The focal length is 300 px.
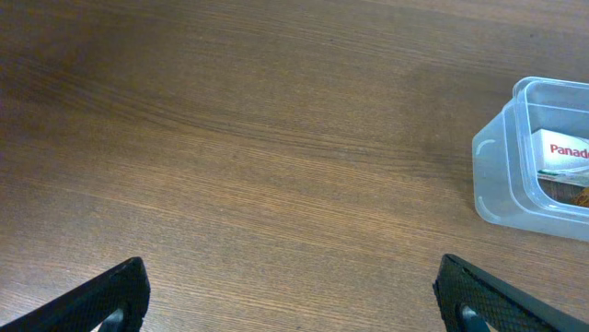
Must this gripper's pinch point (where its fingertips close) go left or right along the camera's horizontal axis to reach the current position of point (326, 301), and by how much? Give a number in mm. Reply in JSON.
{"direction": "right", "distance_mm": 32}

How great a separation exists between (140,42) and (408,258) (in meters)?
0.447

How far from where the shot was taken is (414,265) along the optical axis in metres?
0.313

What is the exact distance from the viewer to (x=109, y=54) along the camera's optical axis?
411mm

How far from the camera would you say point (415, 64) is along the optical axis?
1.357 ft

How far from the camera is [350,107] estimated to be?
1.262ft

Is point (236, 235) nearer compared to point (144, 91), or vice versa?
point (236, 235)

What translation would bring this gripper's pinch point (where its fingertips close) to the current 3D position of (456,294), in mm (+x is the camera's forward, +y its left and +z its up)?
(-11, -47, -3)

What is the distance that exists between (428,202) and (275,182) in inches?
6.91

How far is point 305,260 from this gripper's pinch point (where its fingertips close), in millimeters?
227

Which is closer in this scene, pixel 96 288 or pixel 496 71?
pixel 96 288

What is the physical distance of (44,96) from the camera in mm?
384

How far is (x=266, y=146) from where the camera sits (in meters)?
0.361

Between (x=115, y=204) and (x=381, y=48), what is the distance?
396 mm

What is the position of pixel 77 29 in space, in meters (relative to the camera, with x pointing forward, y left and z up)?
(0.428, 0.315, 0.197)

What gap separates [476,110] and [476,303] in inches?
14.95

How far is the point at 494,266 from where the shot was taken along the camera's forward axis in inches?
12.33

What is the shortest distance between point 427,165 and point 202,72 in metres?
0.312

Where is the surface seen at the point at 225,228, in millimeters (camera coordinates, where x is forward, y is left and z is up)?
(324, 76, -67)

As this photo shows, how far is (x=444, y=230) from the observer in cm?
32.7

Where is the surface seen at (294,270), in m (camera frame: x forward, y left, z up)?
(0.309, 0.002, -0.108)

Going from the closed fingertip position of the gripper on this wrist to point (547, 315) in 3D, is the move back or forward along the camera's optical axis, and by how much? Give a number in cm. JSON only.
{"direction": "back", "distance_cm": 3.6}

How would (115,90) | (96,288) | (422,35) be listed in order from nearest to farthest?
(96,288)
(115,90)
(422,35)

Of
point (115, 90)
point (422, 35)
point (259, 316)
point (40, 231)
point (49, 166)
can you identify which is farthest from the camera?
point (422, 35)

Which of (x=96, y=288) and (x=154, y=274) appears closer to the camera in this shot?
(x=96, y=288)

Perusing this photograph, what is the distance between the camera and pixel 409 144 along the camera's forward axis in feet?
1.200

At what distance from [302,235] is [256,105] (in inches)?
6.82
